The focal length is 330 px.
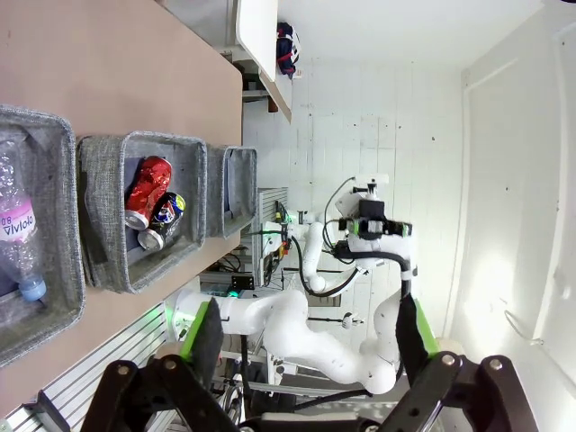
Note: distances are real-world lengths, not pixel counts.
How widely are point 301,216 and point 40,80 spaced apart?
2.432m

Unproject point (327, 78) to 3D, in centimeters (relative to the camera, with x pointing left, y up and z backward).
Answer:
(-38.3, 155.5, -333.6)

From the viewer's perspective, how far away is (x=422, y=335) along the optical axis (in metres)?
0.110

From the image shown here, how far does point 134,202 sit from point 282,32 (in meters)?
2.244

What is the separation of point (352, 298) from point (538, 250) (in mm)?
2127

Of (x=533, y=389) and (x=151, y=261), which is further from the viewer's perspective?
(x=533, y=389)

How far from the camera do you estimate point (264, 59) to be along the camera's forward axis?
1.318 metres

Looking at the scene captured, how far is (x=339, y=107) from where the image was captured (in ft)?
11.011

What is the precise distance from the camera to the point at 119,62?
0.433m

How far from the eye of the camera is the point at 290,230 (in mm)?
2038

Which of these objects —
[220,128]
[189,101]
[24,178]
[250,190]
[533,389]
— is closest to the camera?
[24,178]

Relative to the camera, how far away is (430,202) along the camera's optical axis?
130.57 inches

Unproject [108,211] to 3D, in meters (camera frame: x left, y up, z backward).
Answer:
(0.230, 0.011, -0.364)

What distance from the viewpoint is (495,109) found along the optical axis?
2365mm

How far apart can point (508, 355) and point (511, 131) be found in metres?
1.779

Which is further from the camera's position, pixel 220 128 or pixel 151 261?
pixel 220 128

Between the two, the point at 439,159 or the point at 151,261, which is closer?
the point at 151,261

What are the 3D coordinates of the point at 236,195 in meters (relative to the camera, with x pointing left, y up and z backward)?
(0.174, 0.078, -1.004)

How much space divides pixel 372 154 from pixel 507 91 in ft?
5.195

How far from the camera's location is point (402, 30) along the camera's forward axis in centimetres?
229.3

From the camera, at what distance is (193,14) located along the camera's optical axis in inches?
73.99

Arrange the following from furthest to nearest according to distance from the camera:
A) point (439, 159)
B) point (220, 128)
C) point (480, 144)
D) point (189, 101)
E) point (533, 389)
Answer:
point (439, 159) > point (480, 144) > point (533, 389) > point (220, 128) > point (189, 101)

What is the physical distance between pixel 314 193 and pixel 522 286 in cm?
226.8
